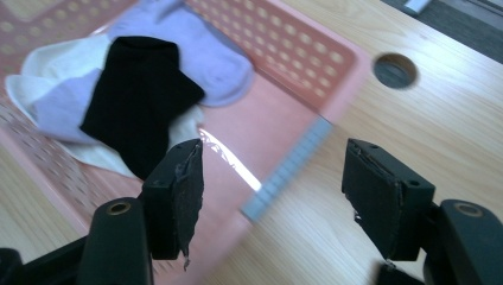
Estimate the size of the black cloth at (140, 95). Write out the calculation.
Physical size: about 12.5 cm
Edges: (108, 145), (175, 44)
Apparent size = sqrt((175 - 108)^2 + (145 - 44)^2) = 121 px
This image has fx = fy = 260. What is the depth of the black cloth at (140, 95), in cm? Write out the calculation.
Depth = focal length * physical size / apparent size = 260 * 12.5 / 121 = 26.9 cm
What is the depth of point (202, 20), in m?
0.283
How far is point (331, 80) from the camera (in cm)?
22.2
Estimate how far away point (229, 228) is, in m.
0.140
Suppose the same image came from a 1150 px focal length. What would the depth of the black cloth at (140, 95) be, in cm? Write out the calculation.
Depth = focal length * physical size / apparent size = 1150 * 12.5 / 121 = 118.8 cm
